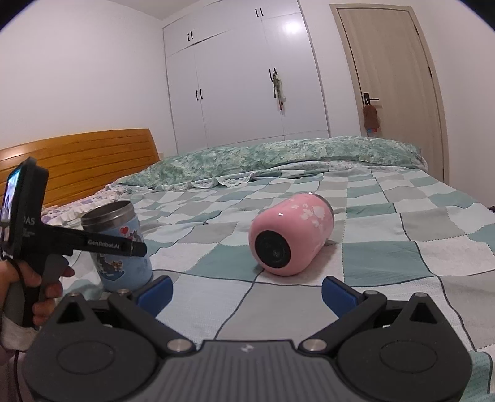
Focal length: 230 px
Would a robot that believes the blue cartoon cup at (116, 218) is further right than the pink cup at (289, 232) in this view be mistaken? Answer in JSON.
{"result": "yes"}
After turning the image a quarter turn clockwise, would the pink cup at (289, 232) sit above or below the blue cartoon cup at (116, 218)? Answer in JSON.
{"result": "below"}
To set a cup down right next to the wooden headboard at (83, 162), which side of the image should it go on, left or right? Answer in JSON.
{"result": "left"}
